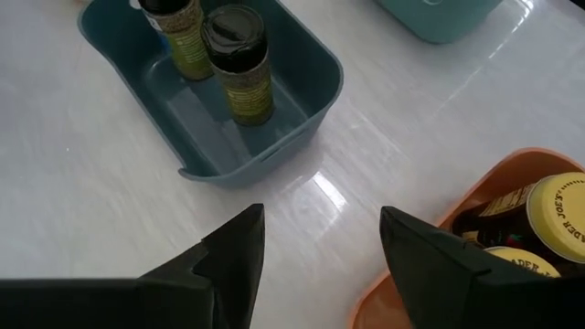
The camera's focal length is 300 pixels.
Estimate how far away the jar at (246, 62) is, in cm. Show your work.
True size ≈ 4.1 cm
Edges: (215, 73), (267, 56)
Apparent size = √((267 − 215)² + (73 − 56)²) = 55 px
Distance from the camera = focal length × true size / apparent size = 300 × 4.1 / 55 = 22.4 cm
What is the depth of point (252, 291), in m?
0.087
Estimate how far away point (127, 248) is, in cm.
26.3
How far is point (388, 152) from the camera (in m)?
0.293
